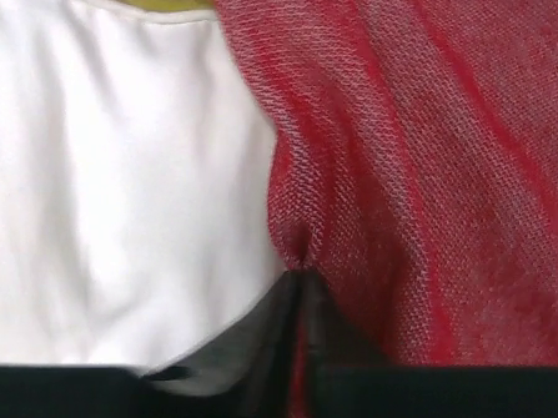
So how far away from us is the spot at pixel (456,313) in this picture, in inches? -> 5.8in.
Distance of the spot at pixel (166,90) from the lens, in inches? -> 5.8in.
Would you say the spot at pixel (483,94) lies more than 12in from where the camera is? (Y/N) -> N.
Depth of the spot at pixel (427,105) from the viewer, in inches? -> 5.7in.
please estimate depth for the spot at pixel (435,275)
Measure in inches. -> 5.6in.
The spot at pixel (121,120) — depth, in inches? -> 5.7in.
What's the camera's distance to the spot at pixel (106,60), in inches? -> 5.7in.
